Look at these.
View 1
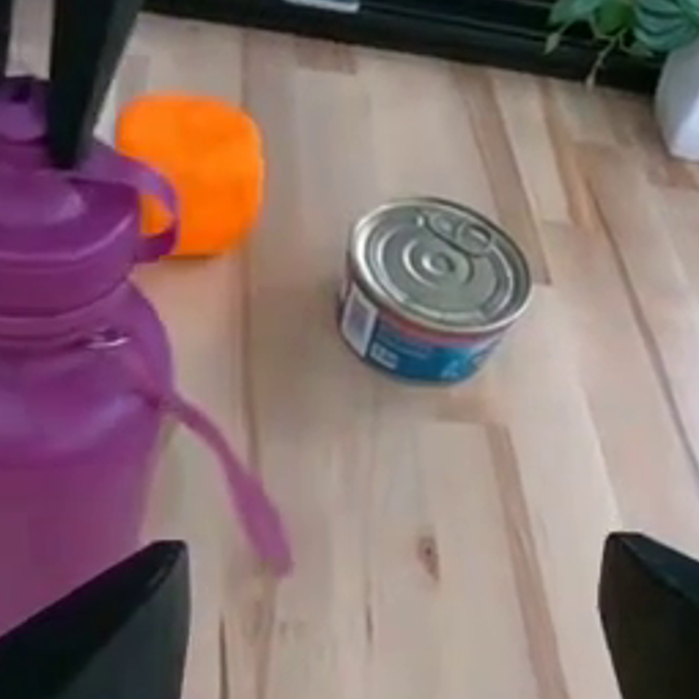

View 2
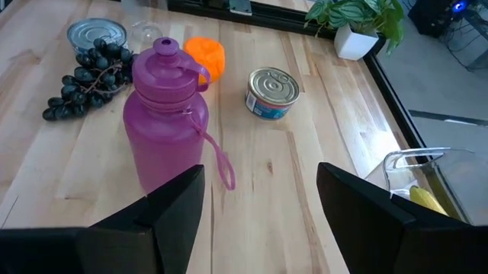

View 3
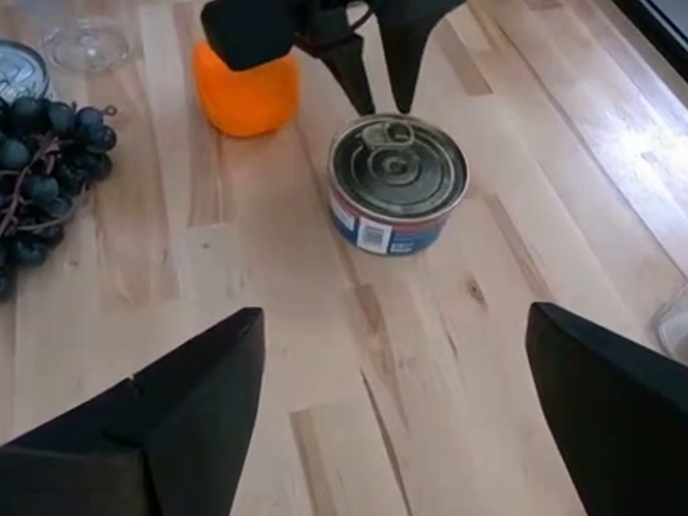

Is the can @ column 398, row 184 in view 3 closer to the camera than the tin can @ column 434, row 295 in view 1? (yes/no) Yes.
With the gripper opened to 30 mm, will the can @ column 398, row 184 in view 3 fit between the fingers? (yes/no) No.
